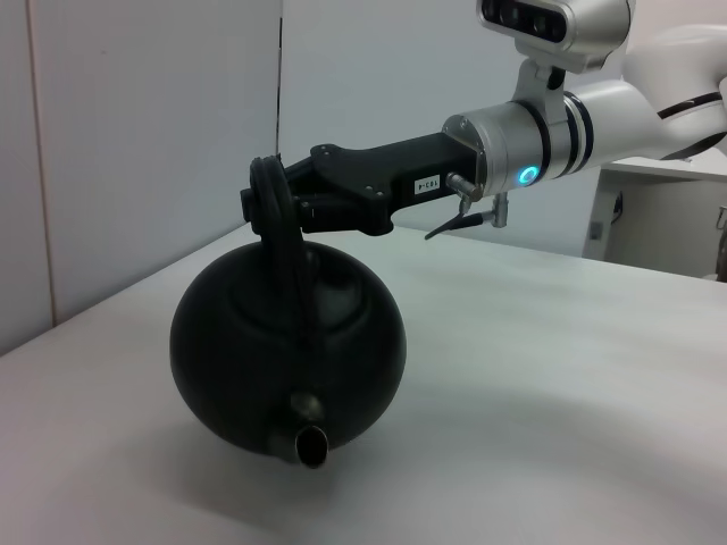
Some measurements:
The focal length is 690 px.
pixel (152, 45) camera depth (m): 0.618
pixel (226, 112) camera distance (m): 0.759
direct distance pixel (226, 112)–pixel (152, 45) (m): 0.149
